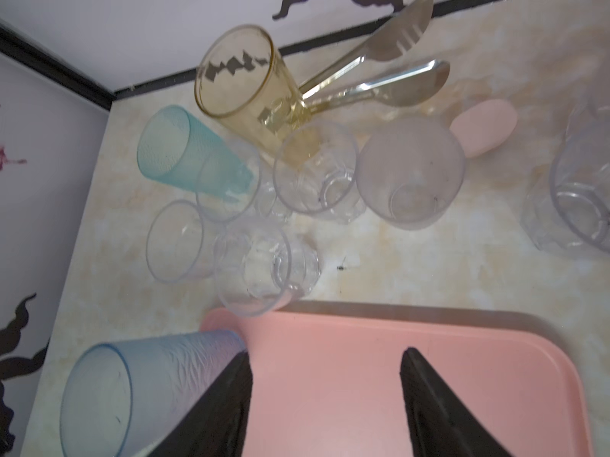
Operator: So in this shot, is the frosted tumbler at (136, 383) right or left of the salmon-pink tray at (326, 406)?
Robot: Left
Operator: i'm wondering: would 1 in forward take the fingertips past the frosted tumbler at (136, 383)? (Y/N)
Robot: N
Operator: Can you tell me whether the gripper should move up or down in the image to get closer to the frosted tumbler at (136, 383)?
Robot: Down
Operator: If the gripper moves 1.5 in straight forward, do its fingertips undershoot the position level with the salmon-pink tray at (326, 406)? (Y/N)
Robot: Y
